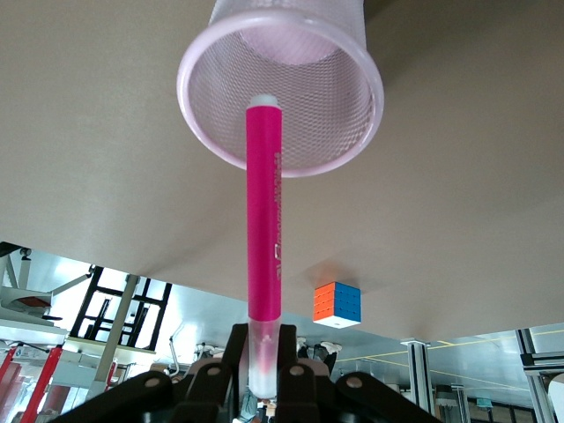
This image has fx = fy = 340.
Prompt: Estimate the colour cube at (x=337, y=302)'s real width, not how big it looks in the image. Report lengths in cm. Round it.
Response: 8 centimetres

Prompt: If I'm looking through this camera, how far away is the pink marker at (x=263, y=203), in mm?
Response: 136 millimetres

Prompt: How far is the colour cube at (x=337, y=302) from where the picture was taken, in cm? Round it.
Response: 56 centimetres

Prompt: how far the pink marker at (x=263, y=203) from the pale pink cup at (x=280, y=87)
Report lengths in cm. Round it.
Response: 11 centimetres

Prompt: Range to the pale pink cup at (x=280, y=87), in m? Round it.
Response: 0.21 metres

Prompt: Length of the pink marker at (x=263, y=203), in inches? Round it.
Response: 5 inches

